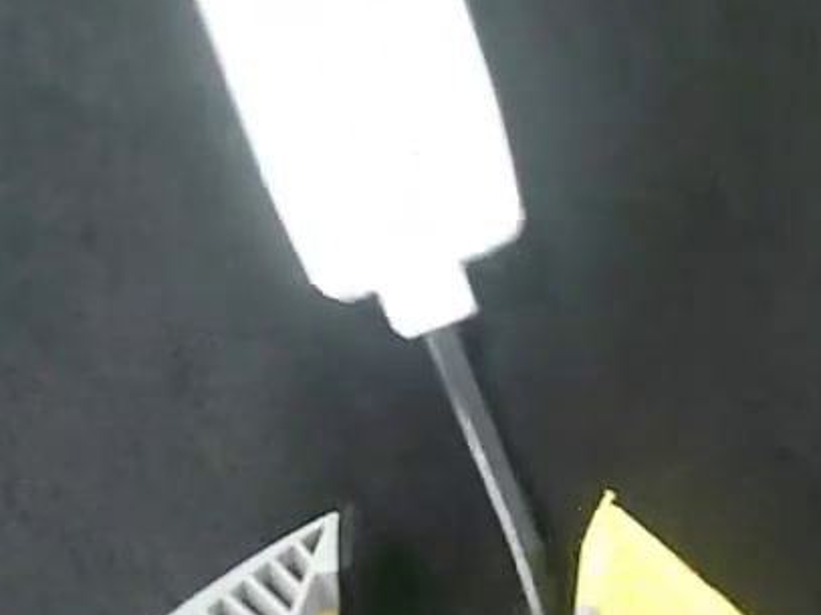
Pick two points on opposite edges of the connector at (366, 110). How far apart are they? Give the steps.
Real span ≈ 3.4 cm
Endpoints: (253, 148), (486, 70)
Span in pixels = √((486 - 253)² + (148 - 70)²) = 246 px
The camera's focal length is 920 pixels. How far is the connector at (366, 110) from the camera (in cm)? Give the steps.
Depth = focal length × real span / span in pixels = 920 × 3.4 / 246 = 12.7 cm
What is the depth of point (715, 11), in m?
0.15
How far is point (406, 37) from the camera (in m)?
0.12
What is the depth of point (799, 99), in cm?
14.8
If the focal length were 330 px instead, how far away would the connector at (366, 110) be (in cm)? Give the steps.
Depth = focal length × real span / span in pixels = 330 × 3.4 / 246 = 4.6 cm
